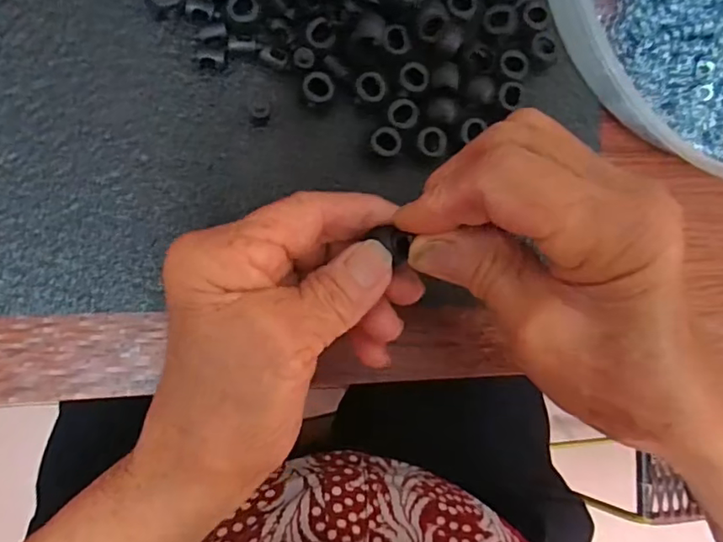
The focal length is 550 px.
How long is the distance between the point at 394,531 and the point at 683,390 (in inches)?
7.42

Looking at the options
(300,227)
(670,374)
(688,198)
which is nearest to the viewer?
(670,374)

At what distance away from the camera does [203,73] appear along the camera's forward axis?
0.816 feet

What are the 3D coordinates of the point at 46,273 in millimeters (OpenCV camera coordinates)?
(-134, 1, 233)

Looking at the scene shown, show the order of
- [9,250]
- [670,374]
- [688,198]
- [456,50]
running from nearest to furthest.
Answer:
[670,374] → [9,250] → [456,50] → [688,198]

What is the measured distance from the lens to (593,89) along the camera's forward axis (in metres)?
0.275

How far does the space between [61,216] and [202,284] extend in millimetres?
106

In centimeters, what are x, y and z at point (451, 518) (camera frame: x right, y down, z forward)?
(5.0, 13.8, 30.9)

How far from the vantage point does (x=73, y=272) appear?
235 millimetres

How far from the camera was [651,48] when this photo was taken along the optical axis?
0.272 metres

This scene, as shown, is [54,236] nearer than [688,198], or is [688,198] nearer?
[54,236]

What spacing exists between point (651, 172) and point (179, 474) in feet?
0.893

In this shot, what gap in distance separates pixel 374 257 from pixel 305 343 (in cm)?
4.3

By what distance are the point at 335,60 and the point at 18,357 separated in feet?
0.632

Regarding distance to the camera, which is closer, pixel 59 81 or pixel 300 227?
pixel 300 227

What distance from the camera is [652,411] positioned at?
161 mm

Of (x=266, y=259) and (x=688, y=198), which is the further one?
(x=688, y=198)

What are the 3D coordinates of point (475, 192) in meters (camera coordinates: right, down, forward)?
(0.033, -0.023, 0.161)

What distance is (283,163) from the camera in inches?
10.07

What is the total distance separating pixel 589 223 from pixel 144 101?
0.195m

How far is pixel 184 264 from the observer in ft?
0.558

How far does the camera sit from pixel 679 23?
10.56 inches

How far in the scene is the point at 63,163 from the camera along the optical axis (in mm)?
234
